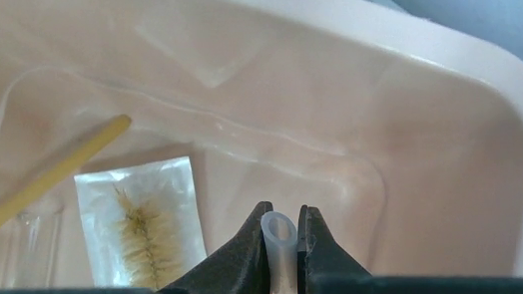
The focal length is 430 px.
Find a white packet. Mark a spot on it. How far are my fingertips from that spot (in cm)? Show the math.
Where the fingertips would meet: pixel (291, 219), depth: about 14.9 cm
White packet: pixel (155, 184), depth: about 23.0 cm
Forward = object depth - fingertip depth = 23.0 - 14.9 = 8.1 cm
Right of the fingertips: about -7.6 cm
Down from the fingertips: about -0.8 cm
Straight-line distance = sqrt(forward^2 + right^2 + down^2) = sqrt(8.1^2 + (-7.6)^2 + (-0.8)^2) = 11.1 cm
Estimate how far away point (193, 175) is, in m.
0.234
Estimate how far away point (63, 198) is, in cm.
22.5
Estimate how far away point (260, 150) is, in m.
0.239
